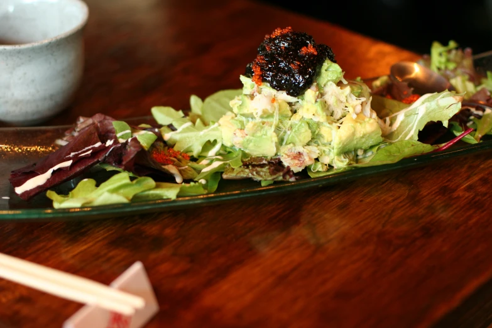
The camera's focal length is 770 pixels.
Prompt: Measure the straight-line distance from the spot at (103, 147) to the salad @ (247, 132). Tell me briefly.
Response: It's about 9 cm.

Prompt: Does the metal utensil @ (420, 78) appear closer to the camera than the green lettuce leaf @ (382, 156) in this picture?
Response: no

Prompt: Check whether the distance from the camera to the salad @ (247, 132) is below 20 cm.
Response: no

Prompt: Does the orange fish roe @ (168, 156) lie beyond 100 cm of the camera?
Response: no

